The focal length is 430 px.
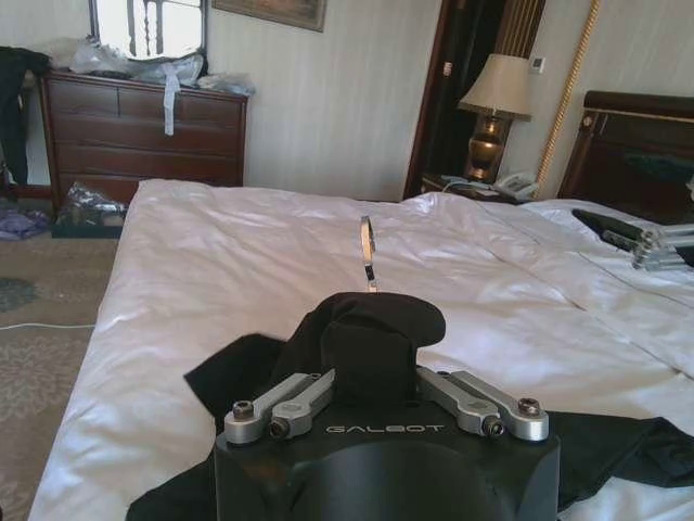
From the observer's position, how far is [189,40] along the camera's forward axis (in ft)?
9.628

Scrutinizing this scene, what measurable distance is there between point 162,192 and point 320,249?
60.0 cm

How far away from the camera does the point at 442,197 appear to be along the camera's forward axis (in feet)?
5.991

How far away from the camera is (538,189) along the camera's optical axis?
2.524 m

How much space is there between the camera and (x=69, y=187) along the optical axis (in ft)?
8.733

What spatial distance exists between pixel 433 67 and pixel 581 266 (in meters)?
2.953

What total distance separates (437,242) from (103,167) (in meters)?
2.323

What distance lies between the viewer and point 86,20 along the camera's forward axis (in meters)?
2.699

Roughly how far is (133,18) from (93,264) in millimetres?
1703

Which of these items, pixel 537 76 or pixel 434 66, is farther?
pixel 434 66

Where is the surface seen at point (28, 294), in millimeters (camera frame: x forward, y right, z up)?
(1872, -1418, -125)

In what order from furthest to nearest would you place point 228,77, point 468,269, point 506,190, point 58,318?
point 228,77
point 506,190
point 58,318
point 468,269

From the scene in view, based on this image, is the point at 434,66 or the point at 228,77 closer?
the point at 228,77

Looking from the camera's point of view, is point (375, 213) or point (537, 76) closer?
point (375, 213)

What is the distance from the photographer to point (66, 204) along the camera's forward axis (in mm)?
2594

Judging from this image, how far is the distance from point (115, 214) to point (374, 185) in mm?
2161

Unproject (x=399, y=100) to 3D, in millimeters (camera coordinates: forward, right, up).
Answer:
(3705, 438, 1443)

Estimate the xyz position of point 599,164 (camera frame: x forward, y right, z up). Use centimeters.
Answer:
(215.8, 127.2, 51.9)

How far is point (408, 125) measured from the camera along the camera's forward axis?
3.824 meters

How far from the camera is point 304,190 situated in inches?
146.31

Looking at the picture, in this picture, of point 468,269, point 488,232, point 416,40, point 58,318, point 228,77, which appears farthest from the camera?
point 416,40

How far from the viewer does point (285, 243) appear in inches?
45.64

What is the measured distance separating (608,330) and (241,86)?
2.594m
